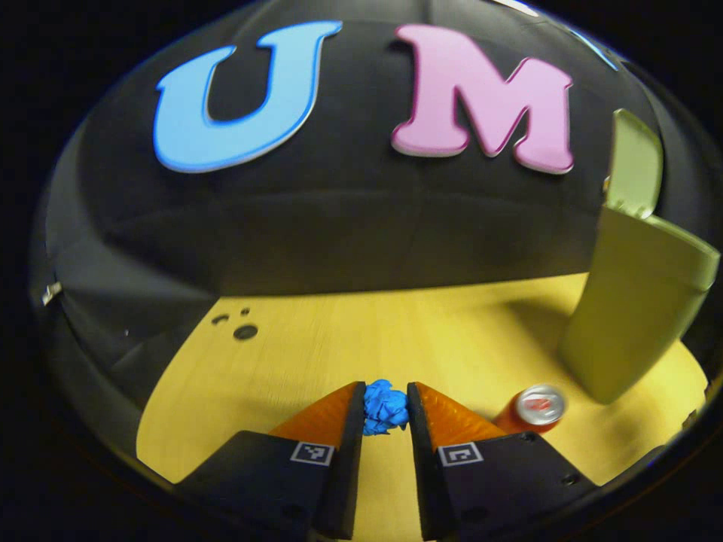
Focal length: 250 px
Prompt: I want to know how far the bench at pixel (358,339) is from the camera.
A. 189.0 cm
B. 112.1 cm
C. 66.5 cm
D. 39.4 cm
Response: D

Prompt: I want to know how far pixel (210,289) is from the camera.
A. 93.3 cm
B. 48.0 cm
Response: B

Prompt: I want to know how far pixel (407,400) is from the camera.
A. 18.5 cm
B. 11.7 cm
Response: B

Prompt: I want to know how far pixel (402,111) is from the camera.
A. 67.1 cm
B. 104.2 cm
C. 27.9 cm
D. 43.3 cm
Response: C

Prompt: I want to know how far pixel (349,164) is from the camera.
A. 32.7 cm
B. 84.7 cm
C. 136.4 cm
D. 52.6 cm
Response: A

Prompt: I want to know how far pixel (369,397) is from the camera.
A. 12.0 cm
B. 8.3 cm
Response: A

